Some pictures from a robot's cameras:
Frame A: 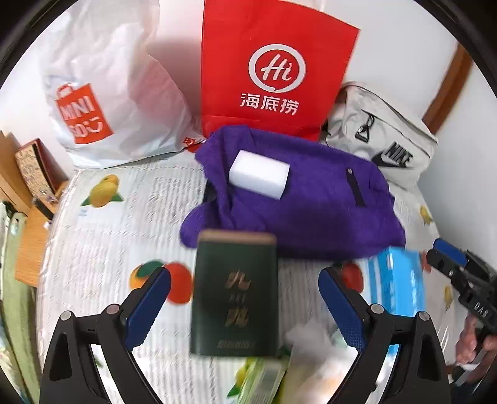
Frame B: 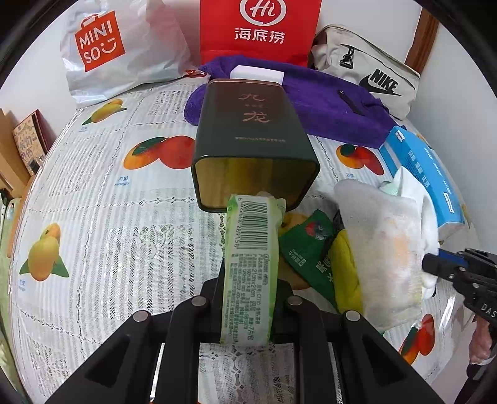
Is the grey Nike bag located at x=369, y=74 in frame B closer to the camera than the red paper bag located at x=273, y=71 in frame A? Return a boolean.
False
